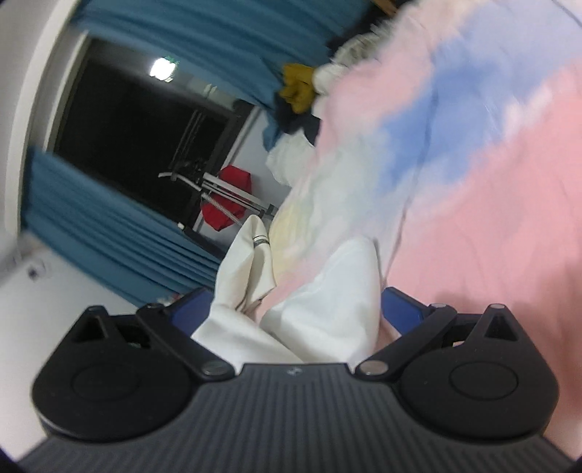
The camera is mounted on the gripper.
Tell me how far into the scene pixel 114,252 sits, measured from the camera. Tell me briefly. About 6.1 feet from the camera.
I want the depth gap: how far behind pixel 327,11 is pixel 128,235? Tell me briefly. Looks like 1.5 feet.
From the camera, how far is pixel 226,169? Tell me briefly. Looks like 5.6 feet.
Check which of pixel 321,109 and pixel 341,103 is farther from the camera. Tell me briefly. Farther: pixel 321,109
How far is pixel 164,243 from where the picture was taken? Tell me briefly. Approximately 6.1 feet.
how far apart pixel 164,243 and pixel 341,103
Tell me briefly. Estimated: 5.8 feet.
